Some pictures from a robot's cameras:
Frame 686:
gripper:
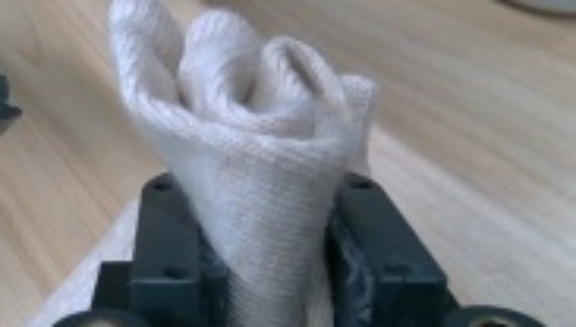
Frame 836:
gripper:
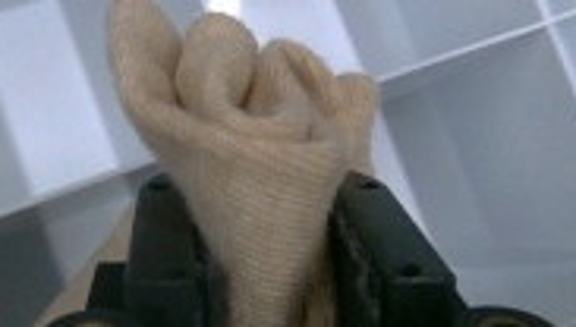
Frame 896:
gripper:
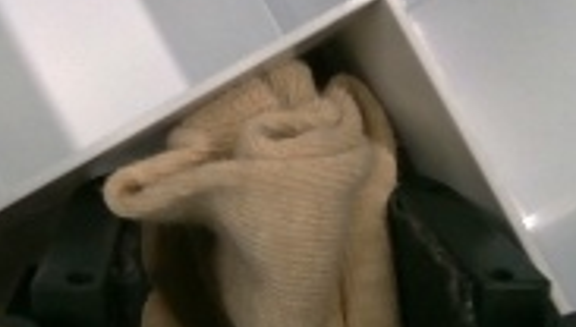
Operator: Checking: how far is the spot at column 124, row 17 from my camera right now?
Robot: Around 13.2 cm
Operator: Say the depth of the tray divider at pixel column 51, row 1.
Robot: Around 13.0 cm
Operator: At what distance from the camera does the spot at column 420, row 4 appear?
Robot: Around 13.9 cm
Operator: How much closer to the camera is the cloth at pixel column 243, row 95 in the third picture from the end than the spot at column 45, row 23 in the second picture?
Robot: 10.3 cm
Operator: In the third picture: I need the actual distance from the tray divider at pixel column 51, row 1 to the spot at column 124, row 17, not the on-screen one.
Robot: Around 1.5 cm
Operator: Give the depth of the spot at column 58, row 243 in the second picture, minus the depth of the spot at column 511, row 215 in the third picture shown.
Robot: 10.0 cm
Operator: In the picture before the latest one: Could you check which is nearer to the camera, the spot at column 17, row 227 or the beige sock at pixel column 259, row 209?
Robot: The beige sock at pixel column 259, row 209
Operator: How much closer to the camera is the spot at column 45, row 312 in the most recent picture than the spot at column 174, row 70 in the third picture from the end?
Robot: 2.0 cm
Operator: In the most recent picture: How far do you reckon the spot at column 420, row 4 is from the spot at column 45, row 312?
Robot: Around 10.1 cm
